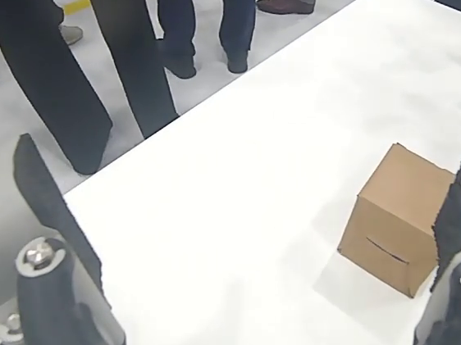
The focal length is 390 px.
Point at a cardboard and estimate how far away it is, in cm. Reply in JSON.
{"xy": [388, 237], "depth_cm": 31.5}
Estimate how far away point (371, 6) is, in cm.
71.8
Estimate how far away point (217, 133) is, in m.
0.460
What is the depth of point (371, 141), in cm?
47.5
